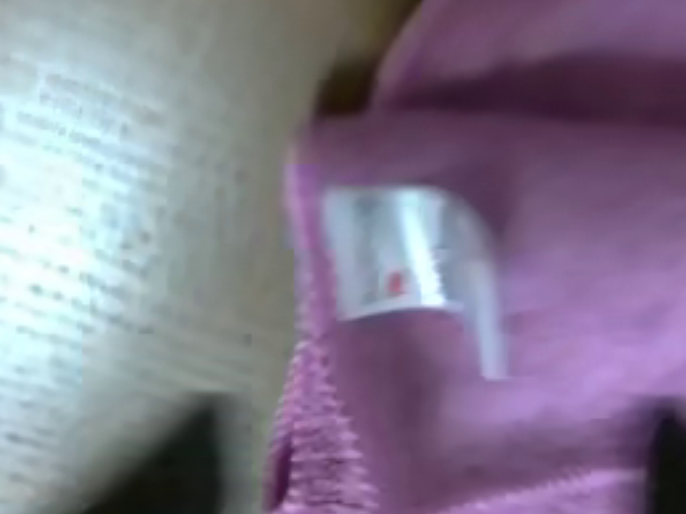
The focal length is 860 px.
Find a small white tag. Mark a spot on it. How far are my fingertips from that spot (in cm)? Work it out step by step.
Where the fingertips would meet: pixel (420, 437), depth ≈ 9.5 cm
Small white tag: pixel (419, 253), depth ≈ 13.6 cm
Forward = object depth - fingertip depth = 13.6 - 9.5 = 4.1 cm
Right of the fingertips ≈ -0.1 cm
Down from the fingertips ≈ -1.5 cm
Total distance = sqrt(forward^2 + right^2 + down^2) = sqrt(4.1^2 + (-0.1)^2 + (-1.5)^2) = 4.4 cm
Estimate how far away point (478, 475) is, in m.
0.151
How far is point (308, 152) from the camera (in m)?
0.141
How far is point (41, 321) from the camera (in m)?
0.159
